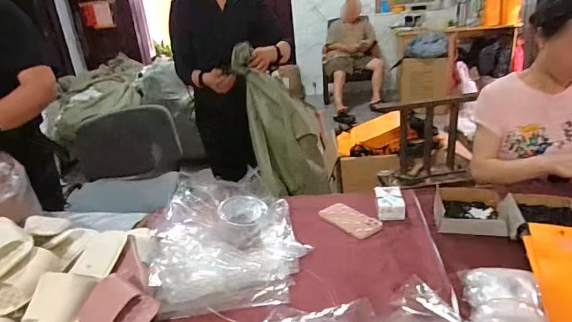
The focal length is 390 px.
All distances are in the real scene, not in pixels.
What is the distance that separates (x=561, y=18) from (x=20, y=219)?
1616 mm

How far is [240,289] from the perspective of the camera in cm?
80.3

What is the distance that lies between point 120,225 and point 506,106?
4.243 ft

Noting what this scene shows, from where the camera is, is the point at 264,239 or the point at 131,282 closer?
the point at 131,282

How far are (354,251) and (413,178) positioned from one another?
844mm

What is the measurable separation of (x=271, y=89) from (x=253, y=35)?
0.450 m

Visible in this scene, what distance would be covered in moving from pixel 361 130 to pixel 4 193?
161.1cm

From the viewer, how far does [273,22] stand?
1.808 m

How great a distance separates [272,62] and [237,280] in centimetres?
98.3

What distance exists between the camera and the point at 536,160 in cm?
124.2

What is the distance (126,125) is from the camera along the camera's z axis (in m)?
2.015

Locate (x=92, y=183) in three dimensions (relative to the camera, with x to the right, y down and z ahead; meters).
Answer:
(-0.982, 0.115, 1.998)

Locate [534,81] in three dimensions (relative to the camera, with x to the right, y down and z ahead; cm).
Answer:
(80.4, -25.8, 127.1)

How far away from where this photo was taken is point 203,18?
1.610 metres

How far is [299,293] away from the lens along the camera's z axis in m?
0.788

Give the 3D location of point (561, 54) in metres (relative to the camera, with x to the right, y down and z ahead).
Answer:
(0.806, -0.312, 1.148)

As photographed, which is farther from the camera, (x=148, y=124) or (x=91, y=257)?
(x=148, y=124)

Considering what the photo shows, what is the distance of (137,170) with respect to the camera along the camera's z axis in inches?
81.77

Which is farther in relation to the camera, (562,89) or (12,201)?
(562,89)

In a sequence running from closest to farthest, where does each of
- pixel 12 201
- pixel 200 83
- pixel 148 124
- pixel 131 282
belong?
1. pixel 131 282
2. pixel 12 201
3. pixel 200 83
4. pixel 148 124

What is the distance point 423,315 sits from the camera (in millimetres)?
609

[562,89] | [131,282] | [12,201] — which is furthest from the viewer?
[562,89]

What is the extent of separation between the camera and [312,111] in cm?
178.8
